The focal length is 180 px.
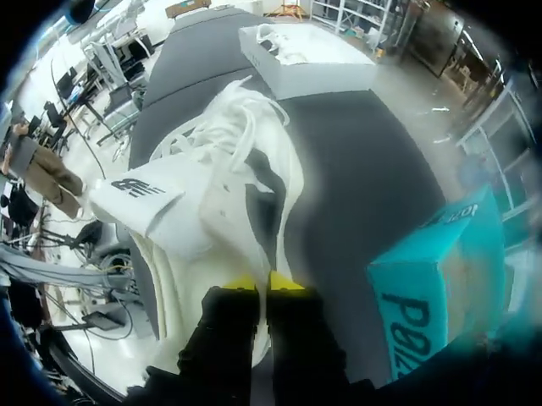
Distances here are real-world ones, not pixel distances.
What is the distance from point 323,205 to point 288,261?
108 millimetres

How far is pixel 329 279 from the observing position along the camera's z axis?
0.816 ft

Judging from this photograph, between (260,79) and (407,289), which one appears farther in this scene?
(260,79)

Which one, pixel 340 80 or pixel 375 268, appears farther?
pixel 340 80

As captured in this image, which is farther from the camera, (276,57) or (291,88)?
(291,88)

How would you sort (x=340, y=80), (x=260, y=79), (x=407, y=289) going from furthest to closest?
(x=260, y=79) → (x=340, y=80) → (x=407, y=289)

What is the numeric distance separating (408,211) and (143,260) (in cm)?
52.5

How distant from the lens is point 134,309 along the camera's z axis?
64.0cm

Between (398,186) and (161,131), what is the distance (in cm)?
55.3

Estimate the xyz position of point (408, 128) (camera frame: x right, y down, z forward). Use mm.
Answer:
(387, -207, 335)

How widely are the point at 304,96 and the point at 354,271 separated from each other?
39.1 centimetres

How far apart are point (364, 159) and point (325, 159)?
8.6 cm

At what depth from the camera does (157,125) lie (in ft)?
1.218

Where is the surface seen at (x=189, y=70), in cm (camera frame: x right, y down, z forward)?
(-26.8, -47.4, 45.3)

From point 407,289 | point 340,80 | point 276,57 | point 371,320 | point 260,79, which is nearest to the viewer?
point 407,289

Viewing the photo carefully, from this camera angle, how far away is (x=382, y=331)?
20.7cm

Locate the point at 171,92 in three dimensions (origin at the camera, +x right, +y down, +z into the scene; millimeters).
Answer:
(-291, -349, 415)

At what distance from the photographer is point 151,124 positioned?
1.234 ft

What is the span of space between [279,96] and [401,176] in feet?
1.066

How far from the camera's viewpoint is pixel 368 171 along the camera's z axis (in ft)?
0.990

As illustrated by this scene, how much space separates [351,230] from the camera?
27.0cm

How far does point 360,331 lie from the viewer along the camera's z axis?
214 millimetres

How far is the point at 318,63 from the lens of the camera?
282 millimetres
